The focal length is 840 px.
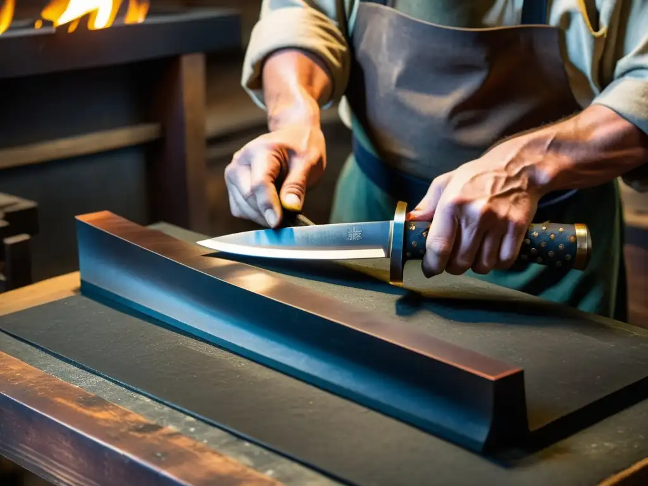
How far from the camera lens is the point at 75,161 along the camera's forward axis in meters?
2.19

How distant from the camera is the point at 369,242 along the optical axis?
1177 millimetres

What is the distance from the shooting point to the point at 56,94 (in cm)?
212

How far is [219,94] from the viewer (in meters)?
2.81

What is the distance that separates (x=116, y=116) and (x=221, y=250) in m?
1.15

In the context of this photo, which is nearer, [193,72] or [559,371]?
[559,371]

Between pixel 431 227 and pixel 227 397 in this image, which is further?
pixel 431 227

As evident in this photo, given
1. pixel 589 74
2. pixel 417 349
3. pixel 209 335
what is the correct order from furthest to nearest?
pixel 589 74, pixel 209 335, pixel 417 349

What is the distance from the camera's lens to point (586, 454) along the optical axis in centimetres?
87

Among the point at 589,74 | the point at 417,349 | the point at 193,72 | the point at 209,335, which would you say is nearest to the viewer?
the point at 417,349

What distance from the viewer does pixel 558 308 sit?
1.20 meters

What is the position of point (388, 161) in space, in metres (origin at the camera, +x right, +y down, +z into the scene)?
(0.12, -0.16, 1.61)

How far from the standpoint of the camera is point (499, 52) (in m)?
1.42

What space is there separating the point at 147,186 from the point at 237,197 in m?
1.12

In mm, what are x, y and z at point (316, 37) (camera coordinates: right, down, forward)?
(-15, -383, 1565)

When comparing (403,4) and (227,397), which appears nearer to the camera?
(227,397)

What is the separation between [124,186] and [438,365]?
1635mm

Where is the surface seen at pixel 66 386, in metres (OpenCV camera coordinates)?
(-0.30, 0.17, 0.99)

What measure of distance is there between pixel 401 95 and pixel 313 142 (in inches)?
7.9

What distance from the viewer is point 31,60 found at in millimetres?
1884

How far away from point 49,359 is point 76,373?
62 millimetres

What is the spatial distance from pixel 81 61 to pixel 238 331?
3.76 ft

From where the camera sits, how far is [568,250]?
1.15 m
